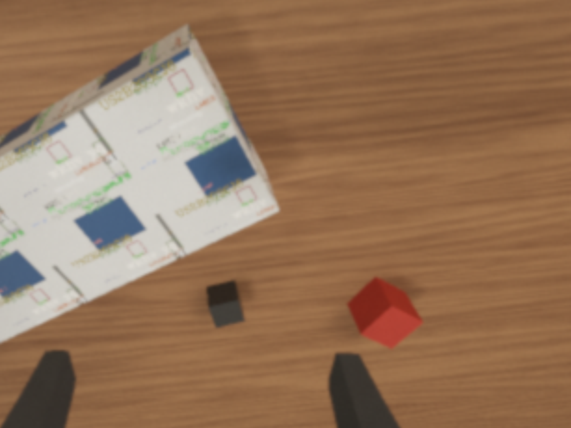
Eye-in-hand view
Looking through the camera, the cube seen at x=225, y=304 is about 29.9 centimeters away.
Looking through the camera, pixel x=328, y=313 is about 35.1 centimeters away.
Looking through the camera, pixel x=562, y=62 is about 27.8 centimeters away.
